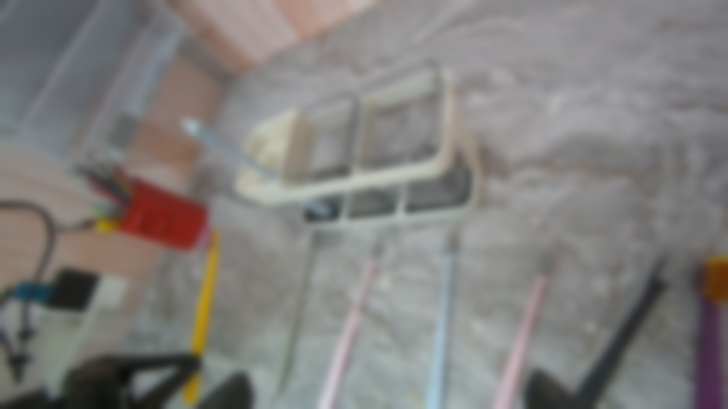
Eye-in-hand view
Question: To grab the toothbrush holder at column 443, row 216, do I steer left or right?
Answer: Right

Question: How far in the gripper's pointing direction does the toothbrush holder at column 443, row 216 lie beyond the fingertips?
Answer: 19.9 cm

